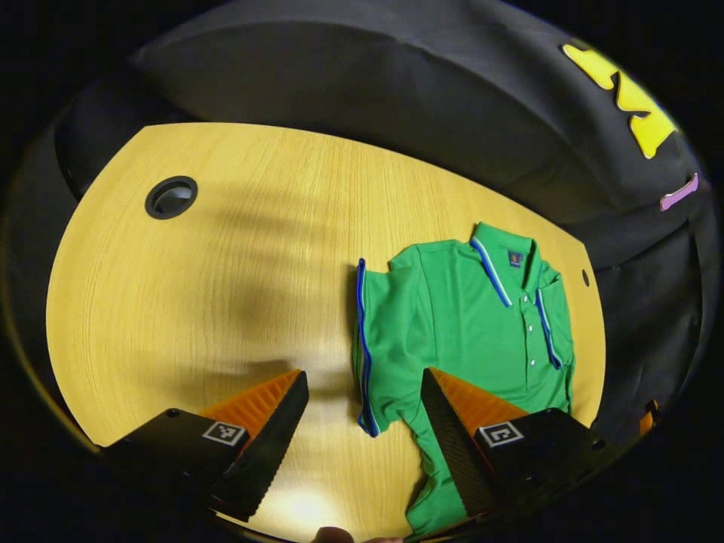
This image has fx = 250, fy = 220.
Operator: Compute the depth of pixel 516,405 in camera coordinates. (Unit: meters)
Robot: 0.211 meters
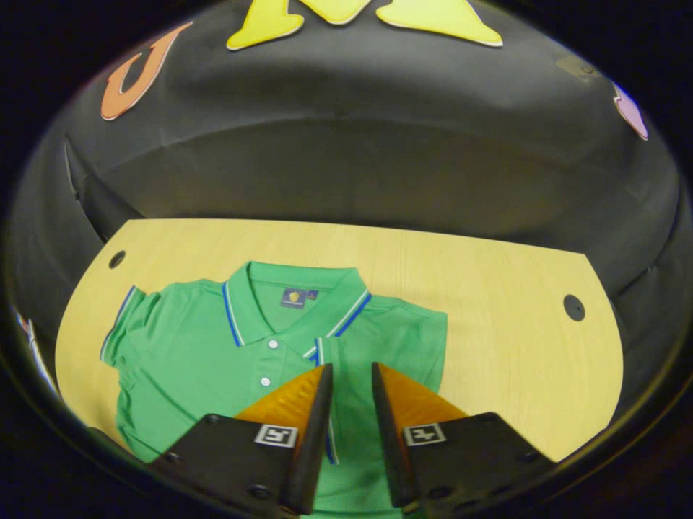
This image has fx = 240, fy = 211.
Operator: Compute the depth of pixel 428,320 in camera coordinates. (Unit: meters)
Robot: 0.236 meters
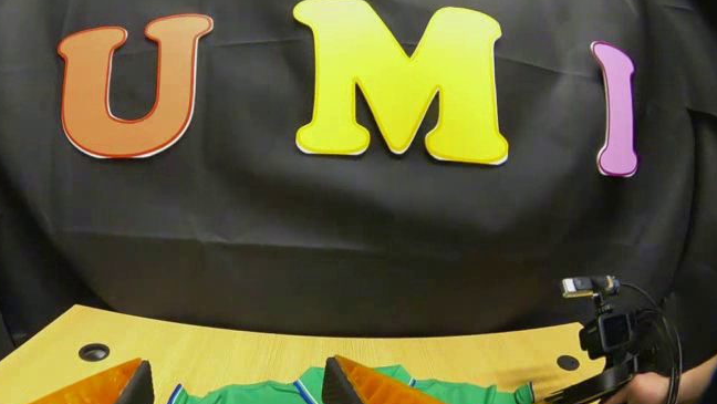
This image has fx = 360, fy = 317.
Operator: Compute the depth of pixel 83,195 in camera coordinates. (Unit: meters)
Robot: 0.478 meters
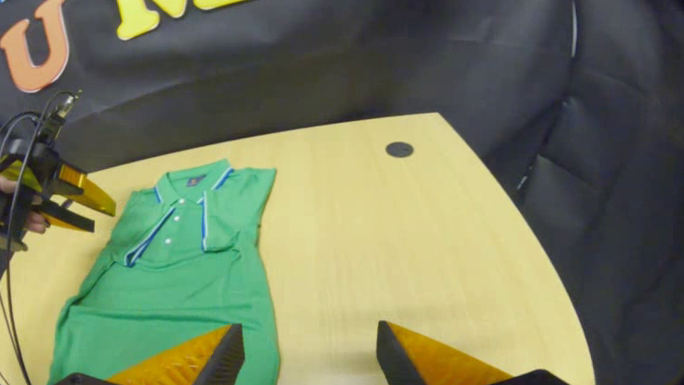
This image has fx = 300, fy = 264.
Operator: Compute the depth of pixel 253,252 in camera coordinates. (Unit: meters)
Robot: 0.375 meters
